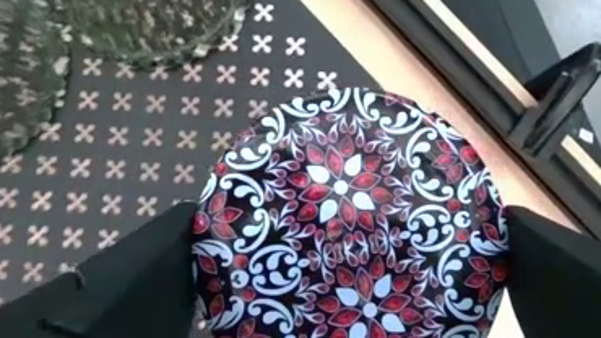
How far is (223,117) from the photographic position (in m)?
0.174

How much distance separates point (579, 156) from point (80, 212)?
0.262 m

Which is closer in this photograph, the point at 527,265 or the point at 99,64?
the point at 527,265

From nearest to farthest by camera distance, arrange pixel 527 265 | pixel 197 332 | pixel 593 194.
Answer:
1. pixel 527 265
2. pixel 197 332
3. pixel 593 194

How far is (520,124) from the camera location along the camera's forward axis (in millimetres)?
291

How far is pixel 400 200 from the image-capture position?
0.098 meters

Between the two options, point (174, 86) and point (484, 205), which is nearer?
point (484, 205)

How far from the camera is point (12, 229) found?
17.0 centimetres

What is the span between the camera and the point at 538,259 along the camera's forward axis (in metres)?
0.090

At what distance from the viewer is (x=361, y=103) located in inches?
3.98

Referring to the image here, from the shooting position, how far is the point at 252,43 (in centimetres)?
17.6

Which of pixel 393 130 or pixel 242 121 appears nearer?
pixel 393 130

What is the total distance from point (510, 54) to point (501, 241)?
638mm

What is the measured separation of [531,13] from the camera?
683 mm

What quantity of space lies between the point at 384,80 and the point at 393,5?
4.5cm

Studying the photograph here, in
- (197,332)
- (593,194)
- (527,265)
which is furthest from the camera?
(593,194)

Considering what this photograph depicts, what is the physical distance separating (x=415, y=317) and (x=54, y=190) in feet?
0.415

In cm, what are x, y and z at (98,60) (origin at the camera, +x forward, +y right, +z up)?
(17.6, -6.8, 3.6)

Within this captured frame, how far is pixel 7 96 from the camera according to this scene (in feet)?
0.526

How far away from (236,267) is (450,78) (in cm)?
23.6

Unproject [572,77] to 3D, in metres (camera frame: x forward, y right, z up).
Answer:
(0.282, 0.148, 0.050)

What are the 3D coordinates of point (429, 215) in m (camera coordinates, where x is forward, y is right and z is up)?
(0.098, 0.024, -0.008)

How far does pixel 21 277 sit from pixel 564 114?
26.4cm
